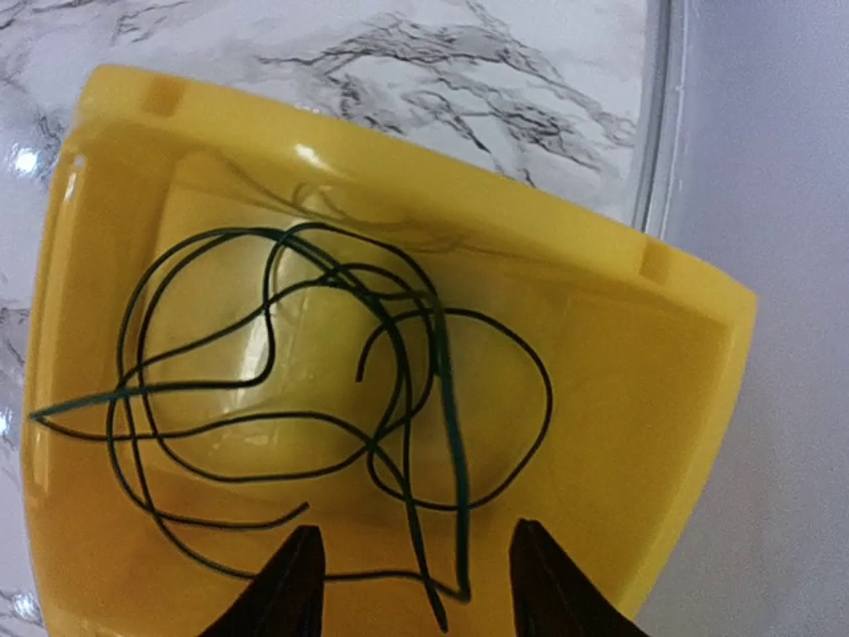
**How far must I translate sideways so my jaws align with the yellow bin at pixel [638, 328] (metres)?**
right 0.056

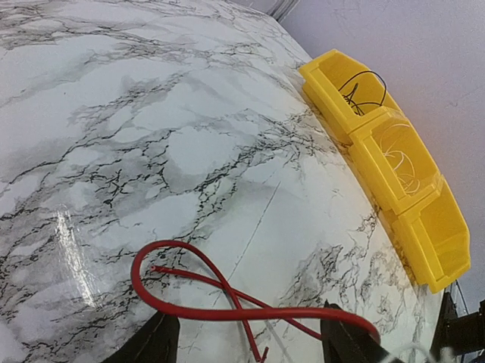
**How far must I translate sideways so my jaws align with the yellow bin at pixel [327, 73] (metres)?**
right 0.123

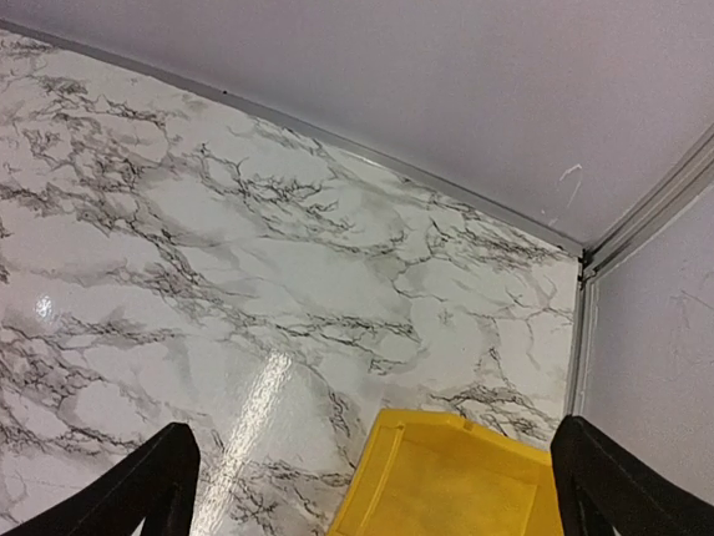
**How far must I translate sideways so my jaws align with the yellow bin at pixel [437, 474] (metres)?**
right 0.053

